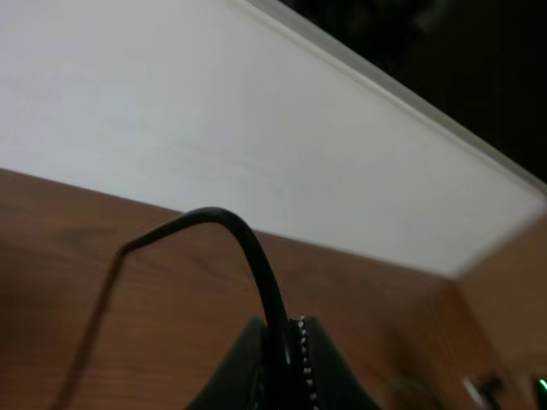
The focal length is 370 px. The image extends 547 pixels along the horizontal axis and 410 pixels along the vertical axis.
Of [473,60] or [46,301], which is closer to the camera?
[46,301]

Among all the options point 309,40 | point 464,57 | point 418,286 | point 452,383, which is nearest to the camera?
point 309,40

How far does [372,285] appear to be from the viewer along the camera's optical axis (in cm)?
87.8

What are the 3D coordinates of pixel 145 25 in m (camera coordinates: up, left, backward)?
(0.212, 0.151, -0.440)

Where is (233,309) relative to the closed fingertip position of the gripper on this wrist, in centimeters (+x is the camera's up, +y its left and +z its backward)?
(-13.3, 6.6, -50.0)

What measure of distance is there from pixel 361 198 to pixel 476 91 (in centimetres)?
95.1

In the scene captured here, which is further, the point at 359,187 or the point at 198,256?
the point at 359,187

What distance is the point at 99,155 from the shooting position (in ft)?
1.808

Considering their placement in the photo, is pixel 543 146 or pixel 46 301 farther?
pixel 543 146

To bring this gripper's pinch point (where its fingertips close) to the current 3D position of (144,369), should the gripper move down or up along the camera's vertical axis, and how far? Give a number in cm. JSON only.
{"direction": "down", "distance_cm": 16.7}

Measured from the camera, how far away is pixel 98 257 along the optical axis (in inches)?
20.51

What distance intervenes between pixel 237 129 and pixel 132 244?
0.238 meters

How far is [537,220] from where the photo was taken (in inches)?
39.40

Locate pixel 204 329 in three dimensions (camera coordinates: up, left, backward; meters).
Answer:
(-0.181, 0.100, -0.539)

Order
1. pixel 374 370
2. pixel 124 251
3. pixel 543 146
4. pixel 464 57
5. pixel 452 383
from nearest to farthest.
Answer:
1. pixel 124 251
2. pixel 374 370
3. pixel 452 383
4. pixel 464 57
5. pixel 543 146

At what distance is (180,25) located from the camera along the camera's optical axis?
0.450 meters

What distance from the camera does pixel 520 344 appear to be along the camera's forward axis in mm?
968

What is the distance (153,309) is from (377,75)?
498 mm

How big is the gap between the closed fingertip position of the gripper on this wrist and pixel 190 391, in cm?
43.7

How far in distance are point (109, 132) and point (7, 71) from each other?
132mm

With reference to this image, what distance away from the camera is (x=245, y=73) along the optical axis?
512 millimetres

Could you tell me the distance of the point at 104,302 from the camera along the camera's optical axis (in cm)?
48.3

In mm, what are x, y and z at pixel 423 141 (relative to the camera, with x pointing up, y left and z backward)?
(120, -285, -695)

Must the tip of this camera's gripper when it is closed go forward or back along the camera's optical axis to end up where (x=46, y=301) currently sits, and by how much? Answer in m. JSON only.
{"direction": "forward", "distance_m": 0.349}

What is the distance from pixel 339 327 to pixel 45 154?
22.59 inches

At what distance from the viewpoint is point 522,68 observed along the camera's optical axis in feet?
4.459

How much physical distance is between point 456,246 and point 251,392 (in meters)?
1.114
